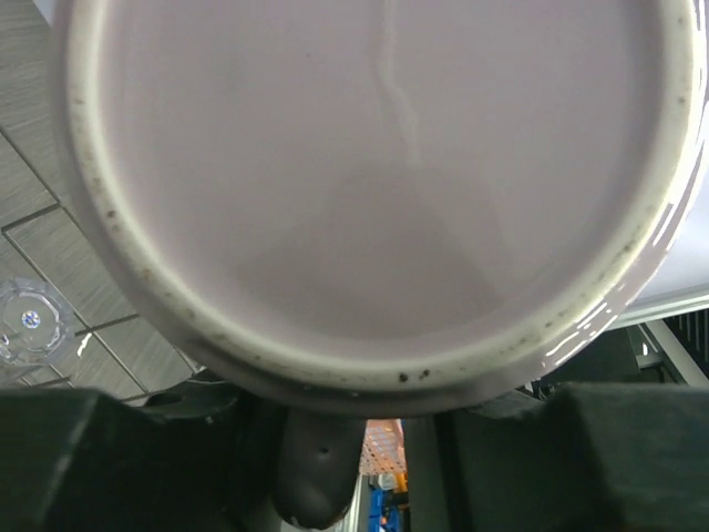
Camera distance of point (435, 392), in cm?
6.7 centimeters
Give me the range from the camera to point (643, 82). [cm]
6.2 centimeters
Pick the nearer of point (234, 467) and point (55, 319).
point (234, 467)
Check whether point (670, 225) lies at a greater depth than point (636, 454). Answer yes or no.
yes
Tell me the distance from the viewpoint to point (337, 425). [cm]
8.4 centimeters
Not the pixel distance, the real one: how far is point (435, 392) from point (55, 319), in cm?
35.4 centimeters
